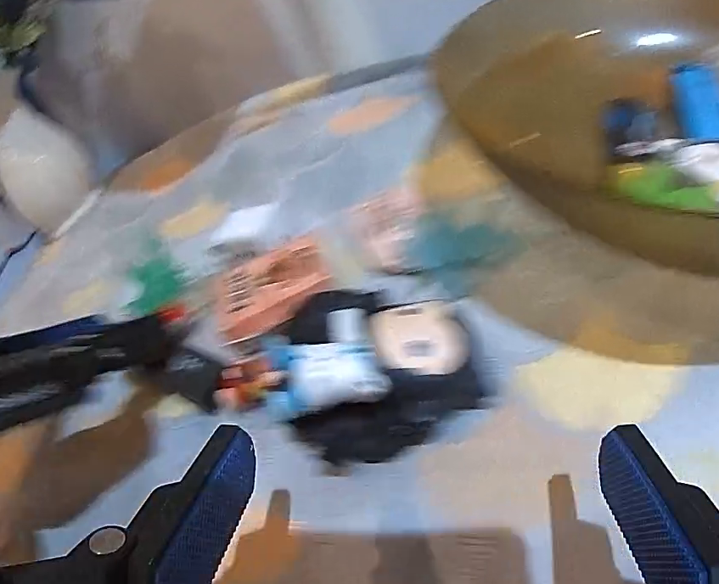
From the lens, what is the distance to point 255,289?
23.7 cm

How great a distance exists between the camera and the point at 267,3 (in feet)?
1.35

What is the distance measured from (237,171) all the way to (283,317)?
0.536 feet

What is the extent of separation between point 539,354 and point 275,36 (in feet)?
1.27

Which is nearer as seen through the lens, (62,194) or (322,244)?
(322,244)

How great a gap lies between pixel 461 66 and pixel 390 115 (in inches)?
3.51

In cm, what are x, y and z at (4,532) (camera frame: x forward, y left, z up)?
(21.2, 19.5, -12.7)

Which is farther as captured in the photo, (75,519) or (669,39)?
(669,39)

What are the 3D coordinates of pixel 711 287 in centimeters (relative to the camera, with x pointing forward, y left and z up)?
(16.2, -13.0, 0.2)

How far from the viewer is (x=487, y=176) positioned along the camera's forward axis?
0.26 metres

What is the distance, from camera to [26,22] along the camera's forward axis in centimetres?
36.1

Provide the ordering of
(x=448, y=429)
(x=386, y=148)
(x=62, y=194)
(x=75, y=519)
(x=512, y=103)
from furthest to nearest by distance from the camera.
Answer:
1. (x=62, y=194)
2. (x=386, y=148)
3. (x=512, y=103)
4. (x=75, y=519)
5. (x=448, y=429)

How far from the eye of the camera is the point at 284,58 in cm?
44.9

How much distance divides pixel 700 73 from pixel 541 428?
0.736ft

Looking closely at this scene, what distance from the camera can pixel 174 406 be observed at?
23.0 centimetres

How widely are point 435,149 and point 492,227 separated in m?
0.08

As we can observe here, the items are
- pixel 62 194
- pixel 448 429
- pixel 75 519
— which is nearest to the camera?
pixel 448 429

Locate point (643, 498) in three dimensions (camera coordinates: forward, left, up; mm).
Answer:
(80, -51, -38)

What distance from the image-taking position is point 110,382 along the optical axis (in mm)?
260

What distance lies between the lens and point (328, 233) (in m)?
0.27

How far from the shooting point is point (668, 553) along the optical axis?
0.221ft

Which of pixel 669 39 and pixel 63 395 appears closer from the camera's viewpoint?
pixel 63 395

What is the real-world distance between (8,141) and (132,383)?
324mm
